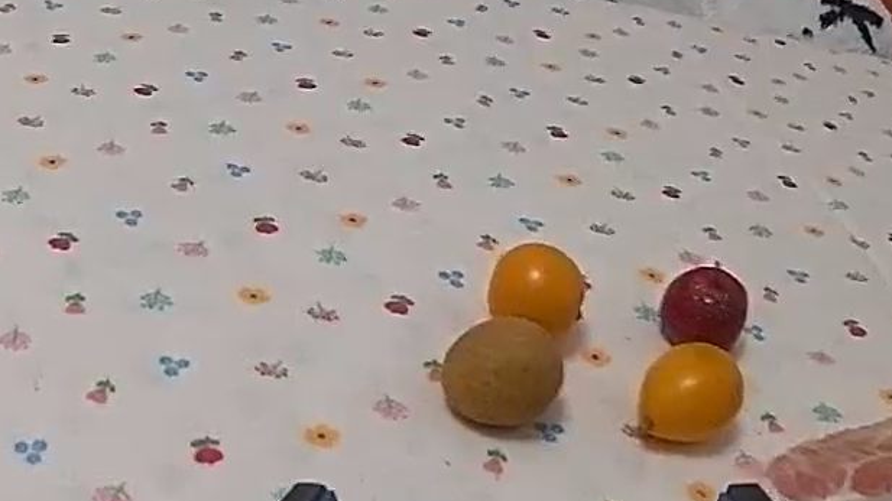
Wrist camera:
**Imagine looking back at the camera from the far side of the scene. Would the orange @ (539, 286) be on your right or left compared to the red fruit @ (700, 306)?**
right

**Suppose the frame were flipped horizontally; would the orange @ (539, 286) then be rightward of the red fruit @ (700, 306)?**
yes

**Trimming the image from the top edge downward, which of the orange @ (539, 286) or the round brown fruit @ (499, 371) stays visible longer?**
the round brown fruit

